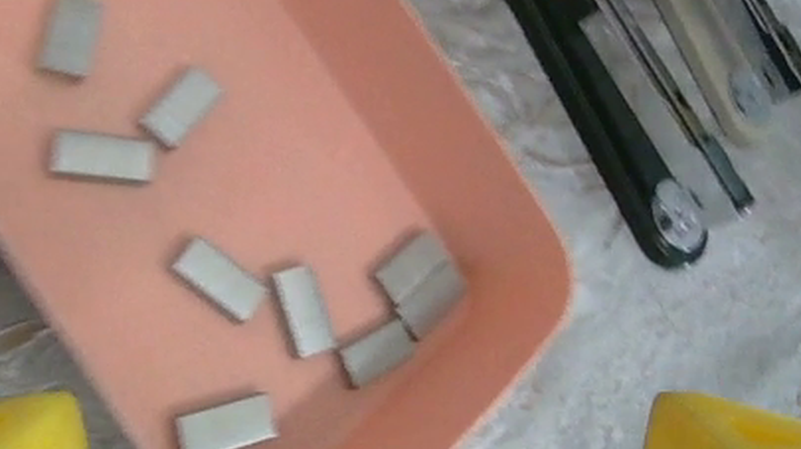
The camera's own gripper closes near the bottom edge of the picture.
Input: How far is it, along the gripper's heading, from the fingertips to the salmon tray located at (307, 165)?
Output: ~15.3 cm
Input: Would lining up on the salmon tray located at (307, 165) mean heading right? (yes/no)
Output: no
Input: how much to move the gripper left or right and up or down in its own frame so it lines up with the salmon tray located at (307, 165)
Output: 1.8 cm left, 4.1 cm down
